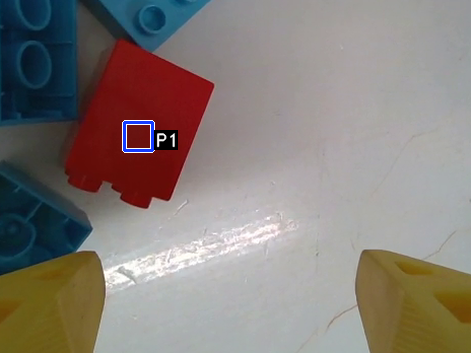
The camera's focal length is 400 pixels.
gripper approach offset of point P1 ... 3.1 centimetres
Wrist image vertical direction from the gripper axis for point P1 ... up
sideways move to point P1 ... 2.6 centimetres to the left
